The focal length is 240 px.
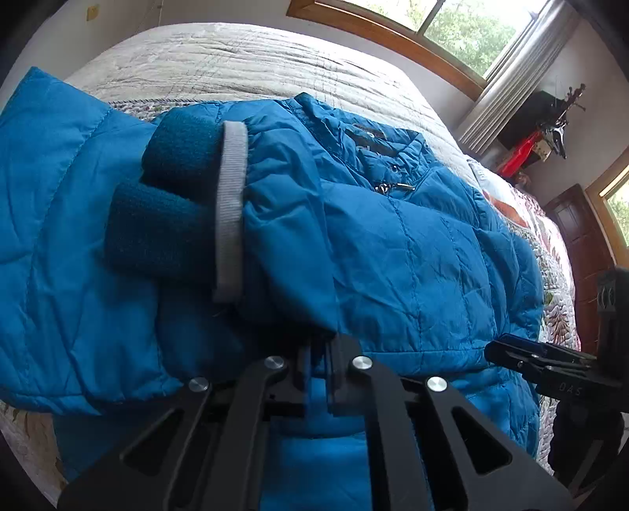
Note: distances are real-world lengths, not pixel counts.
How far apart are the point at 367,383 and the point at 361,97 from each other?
0.437m

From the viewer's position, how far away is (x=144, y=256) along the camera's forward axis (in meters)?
0.090

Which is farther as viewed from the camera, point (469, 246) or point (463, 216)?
point (463, 216)

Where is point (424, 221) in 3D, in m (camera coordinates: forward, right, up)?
(0.189, 0.092, 0.032)

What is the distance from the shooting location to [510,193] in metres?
1.192

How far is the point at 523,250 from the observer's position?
8.92 inches

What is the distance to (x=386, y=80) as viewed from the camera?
487mm

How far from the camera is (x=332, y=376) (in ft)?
0.248

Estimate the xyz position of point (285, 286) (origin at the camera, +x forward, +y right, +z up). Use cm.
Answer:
(9.1, -1.1, -1.0)

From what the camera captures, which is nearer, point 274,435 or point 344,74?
point 274,435

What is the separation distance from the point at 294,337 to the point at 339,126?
0.685 ft

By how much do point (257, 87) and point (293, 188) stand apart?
0.926ft

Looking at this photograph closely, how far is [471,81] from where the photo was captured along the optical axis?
1.117 meters

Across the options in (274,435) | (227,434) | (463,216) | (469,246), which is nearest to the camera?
(227,434)

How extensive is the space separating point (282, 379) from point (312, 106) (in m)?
0.250

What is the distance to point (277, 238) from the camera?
9.3cm

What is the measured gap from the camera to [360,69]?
0.464 m

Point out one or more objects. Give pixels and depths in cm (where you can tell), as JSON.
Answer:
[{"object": "teal knit inner cuff", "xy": [165, 219], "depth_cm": 9.1}, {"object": "dark door", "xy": [578, 235]}, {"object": "grey curtain", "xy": [511, 79]}, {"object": "wood-framed window", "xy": [451, 31]}, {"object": "cream quilt", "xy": [235, 59], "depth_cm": 31.8}, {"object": "cluttered shelf", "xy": [542, 130]}]
